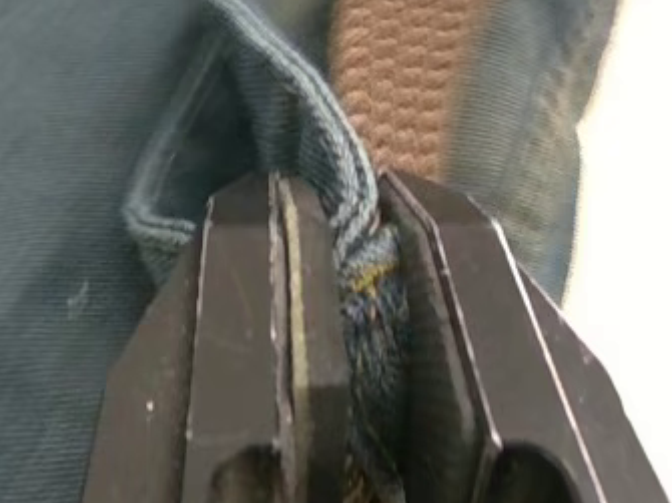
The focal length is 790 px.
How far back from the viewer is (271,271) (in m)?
0.069

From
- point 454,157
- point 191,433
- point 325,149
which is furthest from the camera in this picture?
point 454,157

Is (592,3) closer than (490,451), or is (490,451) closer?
(490,451)

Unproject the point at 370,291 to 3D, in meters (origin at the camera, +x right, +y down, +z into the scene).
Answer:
(0.003, 0.004, 0.077)

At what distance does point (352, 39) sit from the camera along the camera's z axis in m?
0.118

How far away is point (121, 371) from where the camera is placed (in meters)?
0.064

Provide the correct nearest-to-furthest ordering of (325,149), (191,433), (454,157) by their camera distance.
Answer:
(191,433) → (325,149) → (454,157)

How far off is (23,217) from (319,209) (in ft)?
0.223

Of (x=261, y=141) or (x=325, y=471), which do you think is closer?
(x=325, y=471)

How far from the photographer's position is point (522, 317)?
68 mm

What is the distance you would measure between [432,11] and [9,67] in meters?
0.076

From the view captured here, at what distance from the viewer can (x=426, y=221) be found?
7.7 centimetres

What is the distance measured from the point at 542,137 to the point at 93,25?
85 mm

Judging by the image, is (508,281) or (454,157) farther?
(454,157)

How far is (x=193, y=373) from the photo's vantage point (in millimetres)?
62

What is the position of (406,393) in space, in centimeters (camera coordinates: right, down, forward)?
(0.6, 1.3, 7.6)

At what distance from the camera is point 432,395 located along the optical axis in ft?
0.224

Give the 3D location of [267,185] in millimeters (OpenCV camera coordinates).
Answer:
(-7, -7, 82)

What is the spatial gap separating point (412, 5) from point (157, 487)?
9.3 cm

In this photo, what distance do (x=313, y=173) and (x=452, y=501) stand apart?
42 mm

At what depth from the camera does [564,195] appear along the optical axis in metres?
0.139

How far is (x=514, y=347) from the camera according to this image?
0.066 meters

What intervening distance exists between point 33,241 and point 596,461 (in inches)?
3.71
